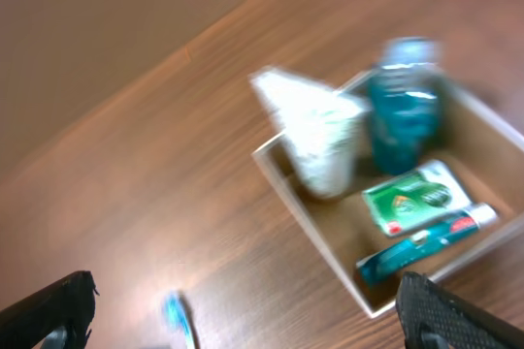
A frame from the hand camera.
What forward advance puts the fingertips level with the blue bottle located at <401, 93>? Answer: 18.4 centimetres
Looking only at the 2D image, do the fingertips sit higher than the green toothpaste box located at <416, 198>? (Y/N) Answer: N
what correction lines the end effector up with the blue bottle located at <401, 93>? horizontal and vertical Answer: right: 12.3 centimetres / up: 2.1 centimetres
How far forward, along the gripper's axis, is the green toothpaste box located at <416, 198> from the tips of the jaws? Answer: 21.3 centimetres
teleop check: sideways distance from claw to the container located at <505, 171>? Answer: right: 24.3 centimetres
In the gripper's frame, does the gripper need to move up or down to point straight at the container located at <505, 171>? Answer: down
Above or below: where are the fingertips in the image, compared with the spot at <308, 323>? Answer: above
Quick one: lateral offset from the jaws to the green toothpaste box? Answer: right: 17.6 centimetres
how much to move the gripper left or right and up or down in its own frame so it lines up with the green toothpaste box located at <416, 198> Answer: right: 17.6 centimetres / down: 9.3 centimetres
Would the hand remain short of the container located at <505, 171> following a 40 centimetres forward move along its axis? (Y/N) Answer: N
